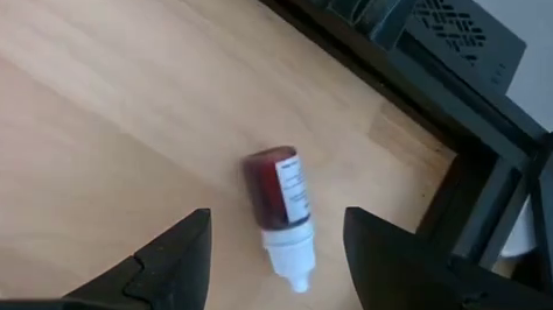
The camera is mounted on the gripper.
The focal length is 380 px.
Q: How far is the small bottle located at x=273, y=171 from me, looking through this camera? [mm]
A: 116 mm.
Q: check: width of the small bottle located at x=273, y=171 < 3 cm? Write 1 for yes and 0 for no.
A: 1
